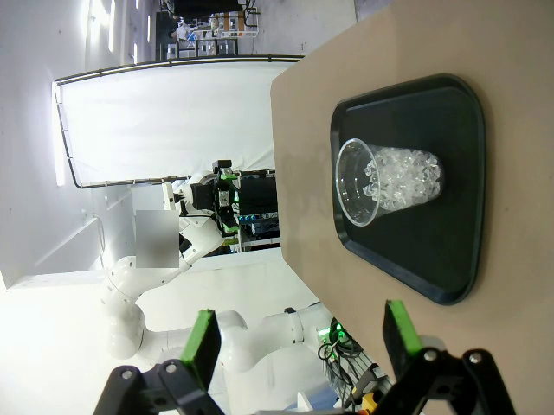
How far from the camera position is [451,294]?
0.32 meters

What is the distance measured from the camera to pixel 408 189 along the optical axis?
306 millimetres

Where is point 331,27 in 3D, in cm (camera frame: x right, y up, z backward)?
(44.9, 154.3, -218.1)

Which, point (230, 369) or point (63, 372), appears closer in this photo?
point (230, 369)

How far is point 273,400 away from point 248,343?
5.796 feet

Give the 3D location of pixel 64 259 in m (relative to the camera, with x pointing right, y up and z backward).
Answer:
(-2.282, -0.467, -2.779)

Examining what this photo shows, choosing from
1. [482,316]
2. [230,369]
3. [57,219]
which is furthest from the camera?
[57,219]

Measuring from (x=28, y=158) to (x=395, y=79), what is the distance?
3.04 metres

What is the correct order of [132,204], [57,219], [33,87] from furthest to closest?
[132,204]
[57,219]
[33,87]

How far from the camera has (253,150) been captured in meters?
2.49

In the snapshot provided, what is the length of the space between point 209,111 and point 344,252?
206.6 cm

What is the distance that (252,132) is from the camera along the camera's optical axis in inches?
96.10

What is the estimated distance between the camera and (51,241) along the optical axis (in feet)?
8.35

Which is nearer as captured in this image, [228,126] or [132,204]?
[228,126]

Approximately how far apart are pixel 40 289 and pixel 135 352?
1.55 m

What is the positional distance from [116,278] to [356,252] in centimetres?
58.2

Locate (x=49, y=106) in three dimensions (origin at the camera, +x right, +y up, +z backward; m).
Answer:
(-2.387, 1.154, -2.508)

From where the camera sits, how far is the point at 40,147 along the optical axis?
2372mm

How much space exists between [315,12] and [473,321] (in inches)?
114.25

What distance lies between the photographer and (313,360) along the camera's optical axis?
2194 mm

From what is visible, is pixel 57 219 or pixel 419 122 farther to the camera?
pixel 57 219

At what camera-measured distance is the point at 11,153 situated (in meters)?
1.89

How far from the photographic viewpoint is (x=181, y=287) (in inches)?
72.42
